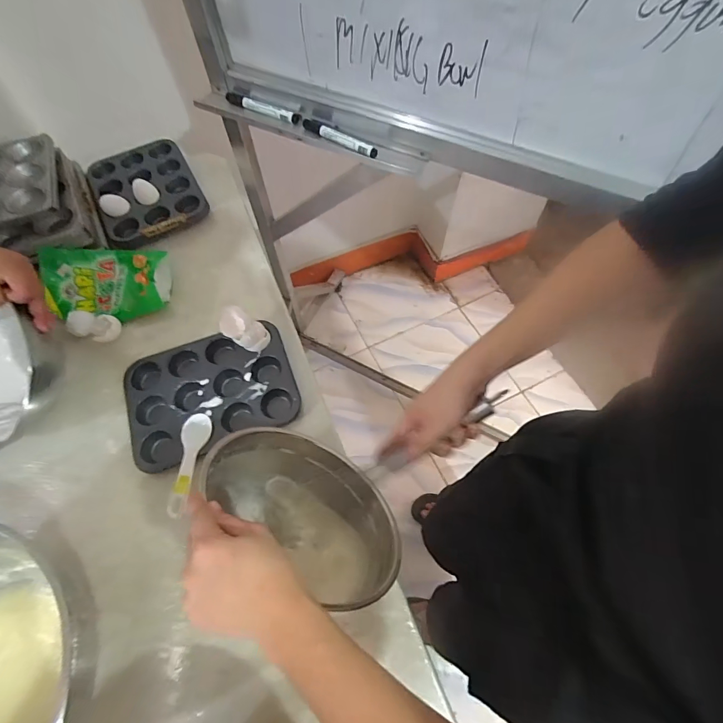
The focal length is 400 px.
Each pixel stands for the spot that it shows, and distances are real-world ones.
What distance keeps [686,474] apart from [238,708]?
1.712 feet

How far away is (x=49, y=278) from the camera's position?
2.239 feet

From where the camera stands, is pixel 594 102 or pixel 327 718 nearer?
pixel 327 718

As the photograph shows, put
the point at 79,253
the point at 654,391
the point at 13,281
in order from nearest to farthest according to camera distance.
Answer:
the point at 654,391 < the point at 13,281 < the point at 79,253

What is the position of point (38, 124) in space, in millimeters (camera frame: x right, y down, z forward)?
(-656, -480, 812)

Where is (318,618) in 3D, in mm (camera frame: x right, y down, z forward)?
(-31, 183, 286)

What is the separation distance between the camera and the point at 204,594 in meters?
0.288

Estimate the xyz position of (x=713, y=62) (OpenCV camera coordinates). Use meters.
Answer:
(0.346, -0.294, 0.393)

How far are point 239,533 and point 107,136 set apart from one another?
0.944 meters

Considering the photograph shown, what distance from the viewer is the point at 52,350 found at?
59.0cm

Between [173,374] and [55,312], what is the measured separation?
25.7 centimetres

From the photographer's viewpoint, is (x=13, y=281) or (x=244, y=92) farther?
(x=244, y=92)

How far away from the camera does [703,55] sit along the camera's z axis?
0.394 meters

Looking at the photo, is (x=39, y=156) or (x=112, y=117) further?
(x=112, y=117)

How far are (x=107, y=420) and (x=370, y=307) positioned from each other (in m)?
1.063

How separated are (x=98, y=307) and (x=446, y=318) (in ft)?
3.742

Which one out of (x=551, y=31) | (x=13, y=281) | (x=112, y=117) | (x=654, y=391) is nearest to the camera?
(x=654, y=391)

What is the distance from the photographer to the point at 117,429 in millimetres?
621

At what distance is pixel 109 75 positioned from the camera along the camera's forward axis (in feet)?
2.560

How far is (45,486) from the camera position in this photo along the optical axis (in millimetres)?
574

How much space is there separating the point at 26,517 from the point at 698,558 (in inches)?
29.19

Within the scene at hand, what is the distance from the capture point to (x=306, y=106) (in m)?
0.639

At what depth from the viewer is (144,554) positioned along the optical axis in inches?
20.92
